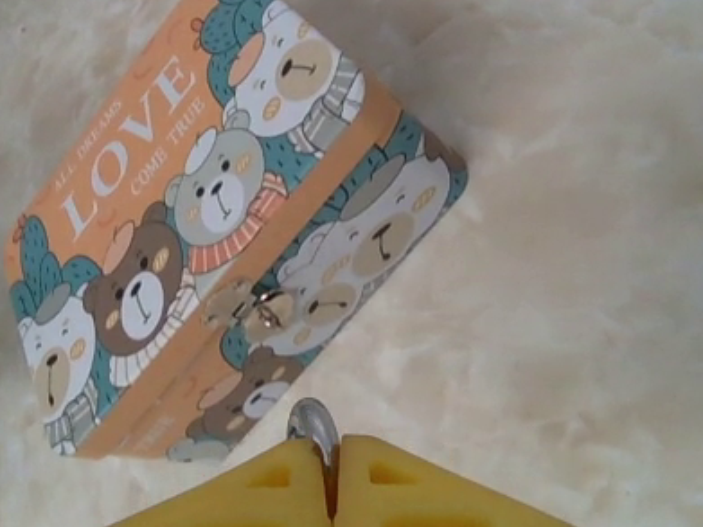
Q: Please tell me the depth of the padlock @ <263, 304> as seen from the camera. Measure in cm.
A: 24.8cm
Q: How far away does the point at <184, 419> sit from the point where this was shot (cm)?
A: 26.9cm
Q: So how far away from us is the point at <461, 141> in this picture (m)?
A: 0.276m
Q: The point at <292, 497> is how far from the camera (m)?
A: 0.076m
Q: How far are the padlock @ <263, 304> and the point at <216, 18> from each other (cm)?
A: 11.5cm
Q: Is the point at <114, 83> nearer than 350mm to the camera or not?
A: no
